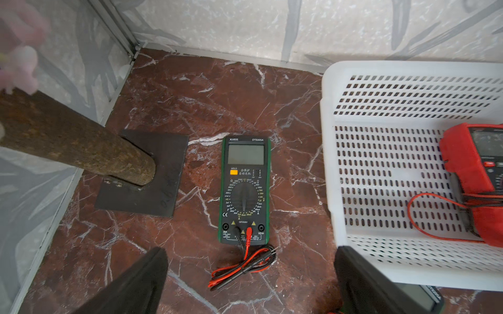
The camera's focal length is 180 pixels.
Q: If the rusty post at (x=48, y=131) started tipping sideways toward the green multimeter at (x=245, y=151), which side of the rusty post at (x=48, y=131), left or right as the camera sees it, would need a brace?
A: Right
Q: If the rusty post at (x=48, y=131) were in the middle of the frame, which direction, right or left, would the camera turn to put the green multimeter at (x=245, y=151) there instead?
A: Right
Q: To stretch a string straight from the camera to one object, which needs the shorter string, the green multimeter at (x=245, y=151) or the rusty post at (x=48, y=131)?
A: The rusty post
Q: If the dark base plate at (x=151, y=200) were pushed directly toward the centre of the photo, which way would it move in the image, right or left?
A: Right
